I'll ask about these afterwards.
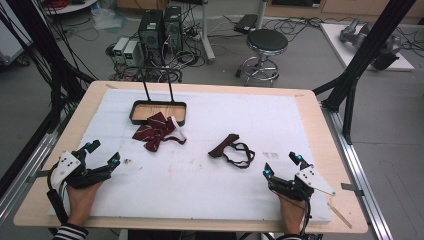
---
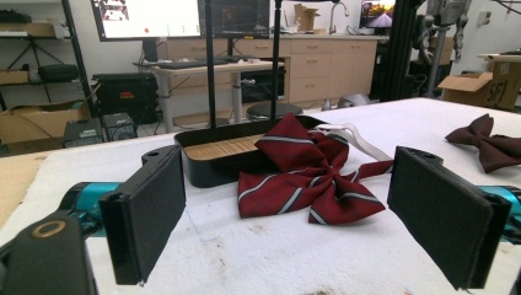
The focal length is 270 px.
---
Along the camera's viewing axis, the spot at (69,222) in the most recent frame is 0.061 m out.
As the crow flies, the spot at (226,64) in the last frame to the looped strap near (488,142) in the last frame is 1.524 m.
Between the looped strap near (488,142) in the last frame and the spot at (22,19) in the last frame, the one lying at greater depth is the spot at (22,19) in the last frame.
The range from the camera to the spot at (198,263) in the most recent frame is 0.171 m.
